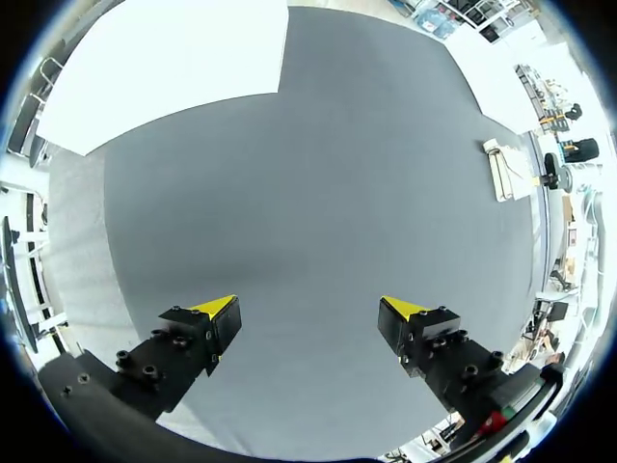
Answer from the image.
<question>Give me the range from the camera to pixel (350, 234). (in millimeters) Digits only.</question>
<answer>271</answer>
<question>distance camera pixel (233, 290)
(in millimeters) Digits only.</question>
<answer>242</answer>
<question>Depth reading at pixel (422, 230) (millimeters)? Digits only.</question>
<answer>296</answer>
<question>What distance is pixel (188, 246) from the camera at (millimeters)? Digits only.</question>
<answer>230</answer>
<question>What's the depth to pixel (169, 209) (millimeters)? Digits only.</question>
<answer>224</answer>
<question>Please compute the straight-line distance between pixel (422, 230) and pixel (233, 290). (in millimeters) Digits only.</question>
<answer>297</answer>
